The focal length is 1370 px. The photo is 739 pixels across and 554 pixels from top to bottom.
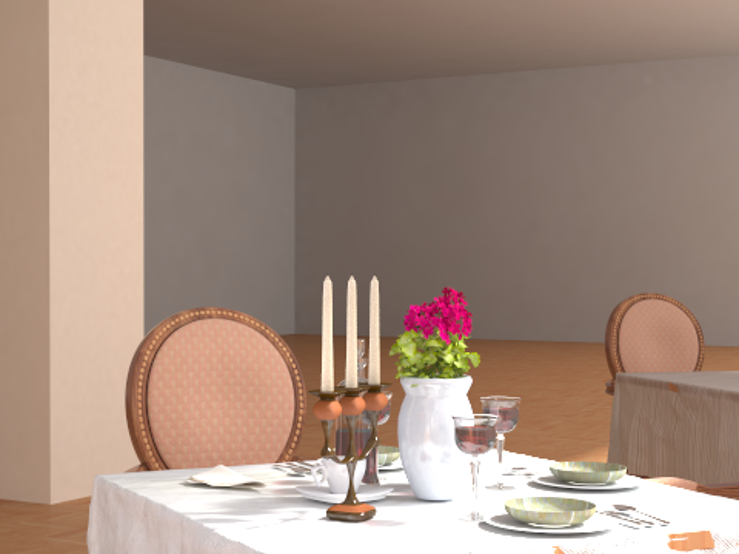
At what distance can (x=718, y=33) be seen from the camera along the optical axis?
681 inches

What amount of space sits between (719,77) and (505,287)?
169 inches

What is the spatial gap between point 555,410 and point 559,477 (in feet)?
26.5

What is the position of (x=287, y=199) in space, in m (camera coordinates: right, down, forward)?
(-1.34, -1.26, 22.13)

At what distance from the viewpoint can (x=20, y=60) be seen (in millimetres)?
5889

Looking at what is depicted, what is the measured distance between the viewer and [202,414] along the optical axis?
9.01 ft

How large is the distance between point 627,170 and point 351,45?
450 centimetres

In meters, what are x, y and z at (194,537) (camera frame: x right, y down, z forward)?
(-0.23, 0.34, 1.76)

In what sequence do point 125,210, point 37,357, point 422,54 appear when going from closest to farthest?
point 37,357 → point 125,210 → point 422,54

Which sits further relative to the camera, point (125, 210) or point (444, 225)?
point (444, 225)

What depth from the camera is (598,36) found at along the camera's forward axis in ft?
57.3

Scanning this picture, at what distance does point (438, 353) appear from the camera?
6.31ft

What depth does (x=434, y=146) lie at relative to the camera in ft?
69.4

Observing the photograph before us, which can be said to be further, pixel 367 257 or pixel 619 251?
pixel 367 257

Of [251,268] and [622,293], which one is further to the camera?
[251,268]

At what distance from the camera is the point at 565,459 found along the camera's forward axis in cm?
738

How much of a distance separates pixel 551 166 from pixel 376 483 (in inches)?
730

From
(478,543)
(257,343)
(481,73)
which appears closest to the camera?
(478,543)

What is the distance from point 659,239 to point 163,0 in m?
8.15

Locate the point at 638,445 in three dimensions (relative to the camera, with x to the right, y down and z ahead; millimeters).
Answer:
(840, 529, 4305)

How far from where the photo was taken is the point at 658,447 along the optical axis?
420 cm

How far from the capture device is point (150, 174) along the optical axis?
1892 cm

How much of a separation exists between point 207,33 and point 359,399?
15.8 meters
